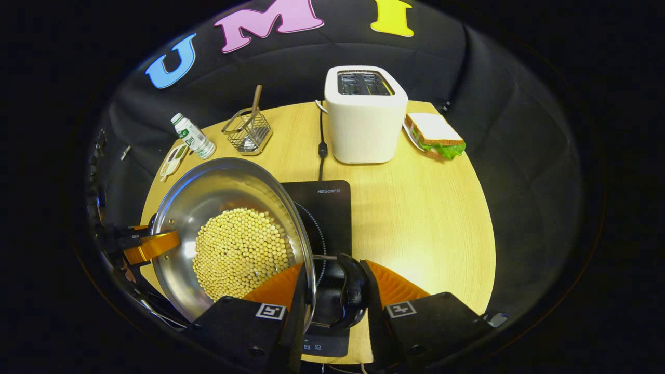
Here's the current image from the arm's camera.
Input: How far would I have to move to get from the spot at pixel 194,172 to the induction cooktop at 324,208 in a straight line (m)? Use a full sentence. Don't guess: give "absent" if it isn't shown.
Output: Measured point to point, the spot at pixel 194,172 and the induction cooktop at 324,208 are 0.197 meters apart.
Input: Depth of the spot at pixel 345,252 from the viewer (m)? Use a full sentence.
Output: The camera is separated from the spot at pixel 345,252 by 0.206 meters.
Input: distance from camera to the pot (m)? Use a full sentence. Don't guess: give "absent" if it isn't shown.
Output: By my estimate, the pot is 0.187 meters from the camera.
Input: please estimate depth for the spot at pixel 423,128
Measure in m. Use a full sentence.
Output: From the viewpoint of this photo, the spot at pixel 423,128 is 0.291 meters away.
